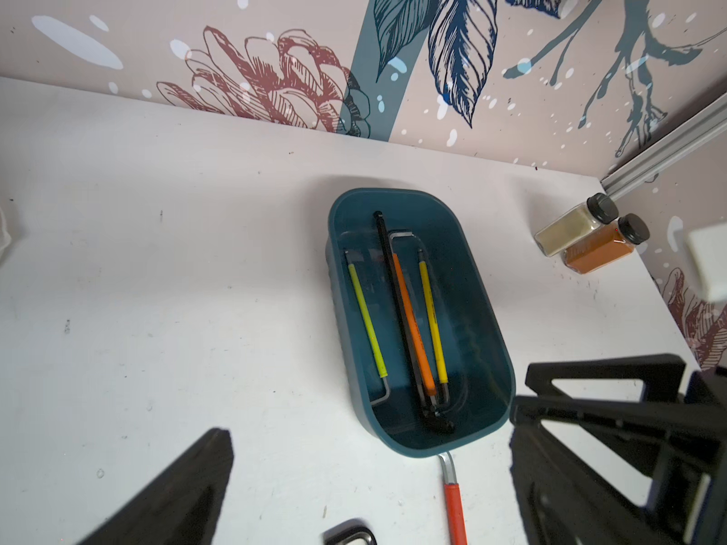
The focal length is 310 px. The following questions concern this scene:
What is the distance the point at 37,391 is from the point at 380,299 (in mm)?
295

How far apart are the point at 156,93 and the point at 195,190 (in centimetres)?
12.6

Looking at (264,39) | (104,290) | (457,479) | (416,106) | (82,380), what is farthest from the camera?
(416,106)

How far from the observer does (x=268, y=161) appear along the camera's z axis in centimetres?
38.8

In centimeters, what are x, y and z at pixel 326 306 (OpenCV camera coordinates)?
(-4.1, 3.4, 33.6)

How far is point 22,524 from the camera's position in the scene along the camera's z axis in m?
0.207

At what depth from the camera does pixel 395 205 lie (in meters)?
0.366

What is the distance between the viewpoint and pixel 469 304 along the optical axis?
1.135 ft

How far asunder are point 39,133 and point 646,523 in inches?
20.21

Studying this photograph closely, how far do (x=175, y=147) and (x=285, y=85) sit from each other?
0.492ft

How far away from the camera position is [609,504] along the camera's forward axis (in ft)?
0.206

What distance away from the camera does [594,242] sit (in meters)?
0.460

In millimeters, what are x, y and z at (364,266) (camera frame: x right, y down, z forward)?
(1, -7, 369)

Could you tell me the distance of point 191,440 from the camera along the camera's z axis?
0.252 meters

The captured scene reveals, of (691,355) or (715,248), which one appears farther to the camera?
(691,355)

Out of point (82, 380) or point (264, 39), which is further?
point (264, 39)

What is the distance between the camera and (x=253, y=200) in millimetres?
359
